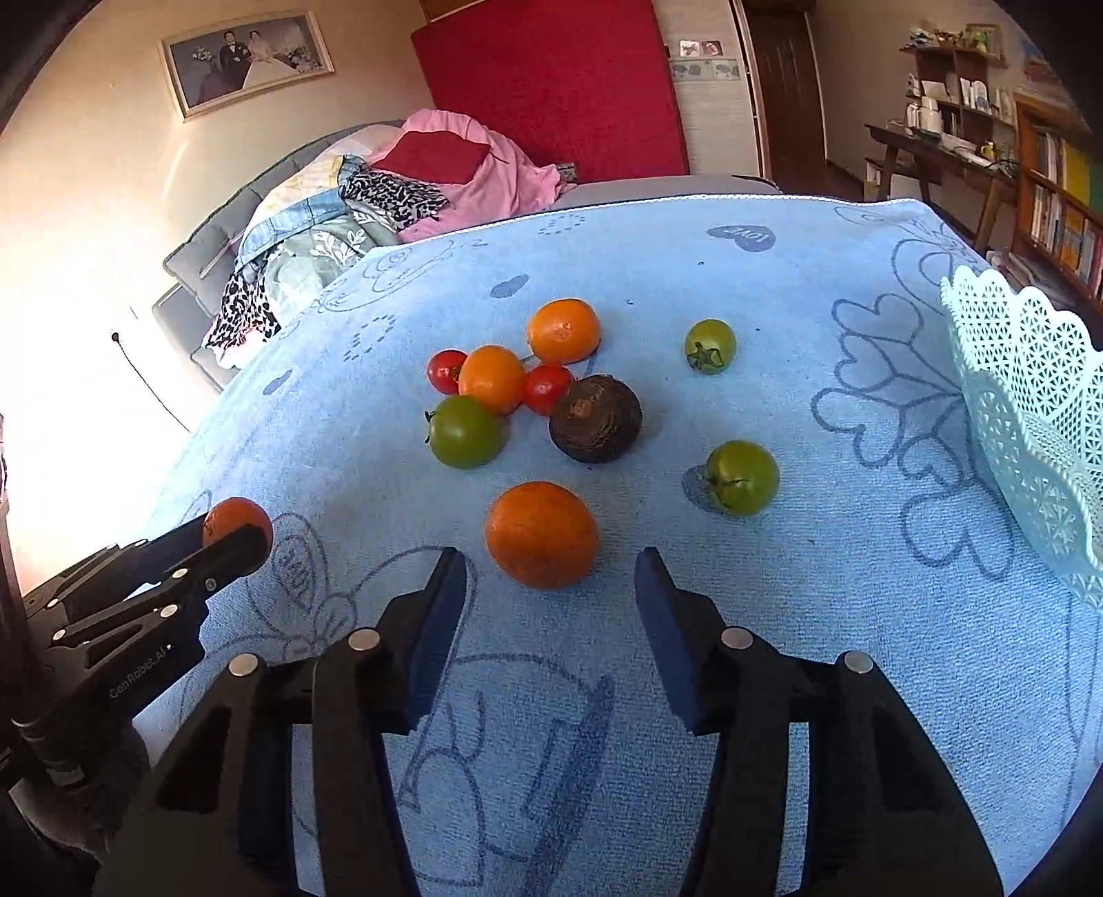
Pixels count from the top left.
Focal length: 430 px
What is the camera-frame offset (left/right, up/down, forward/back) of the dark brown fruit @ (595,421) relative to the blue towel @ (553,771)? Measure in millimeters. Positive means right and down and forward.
[18, -114, 69]
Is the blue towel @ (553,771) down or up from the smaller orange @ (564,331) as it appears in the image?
down
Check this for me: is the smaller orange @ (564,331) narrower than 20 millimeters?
Nope.
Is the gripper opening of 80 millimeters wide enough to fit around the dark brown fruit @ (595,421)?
Yep.
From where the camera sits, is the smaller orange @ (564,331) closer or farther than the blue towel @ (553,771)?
farther
